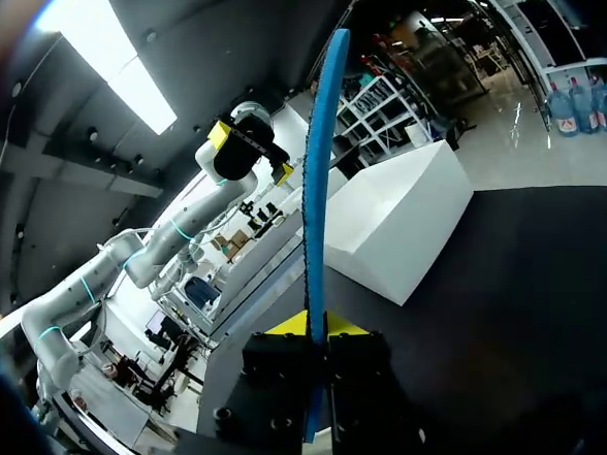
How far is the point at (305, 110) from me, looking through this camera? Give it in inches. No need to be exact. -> 180
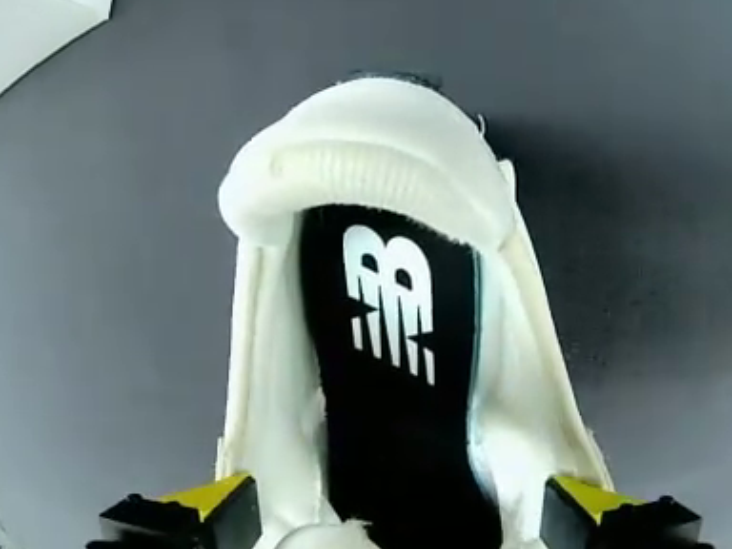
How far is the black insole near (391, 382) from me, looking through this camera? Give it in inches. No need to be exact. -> 6
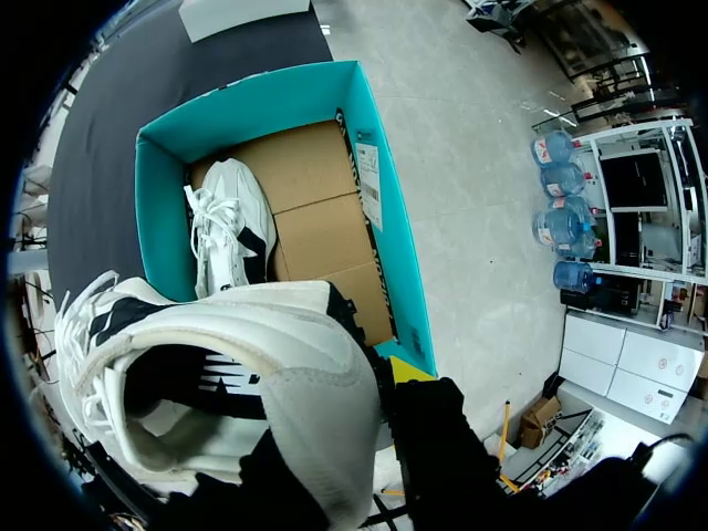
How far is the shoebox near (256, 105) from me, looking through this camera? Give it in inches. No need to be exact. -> 8
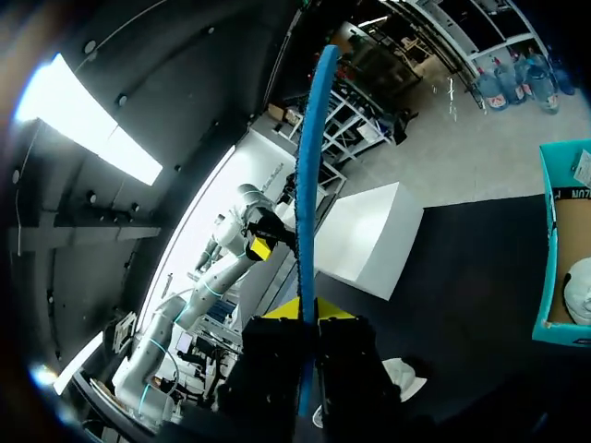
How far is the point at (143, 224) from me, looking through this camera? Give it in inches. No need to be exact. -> 117
